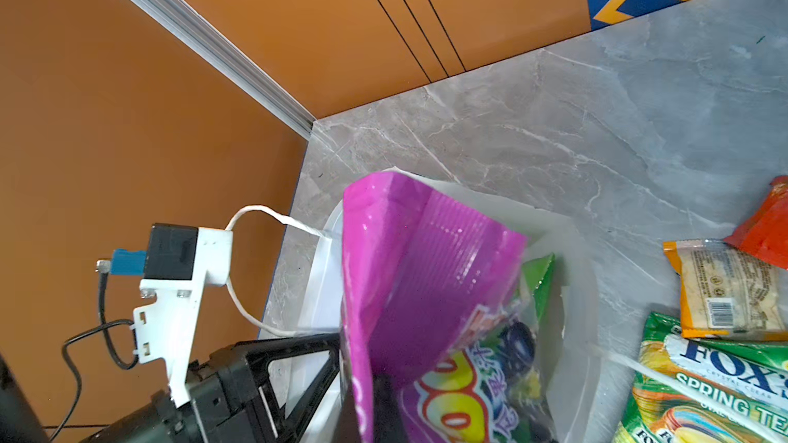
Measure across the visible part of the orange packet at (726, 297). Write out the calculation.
Physical size ≈ 8.6 cm
Edge pixels: (726, 244), (726, 340)
Size in the image = 340 - 244 = 96 px
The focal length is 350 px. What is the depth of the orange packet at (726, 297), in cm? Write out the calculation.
Depth = focal length · physical size / size in the image = 350 · 8.6 / 96 = 31.4 cm
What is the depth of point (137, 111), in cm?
59.4
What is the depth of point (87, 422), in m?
0.51
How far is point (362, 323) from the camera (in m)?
0.08
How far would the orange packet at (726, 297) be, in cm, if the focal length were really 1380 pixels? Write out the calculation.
Depth = focal length · physical size / size in the image = 1380 · 8.6 / 96 = 123.6 cm
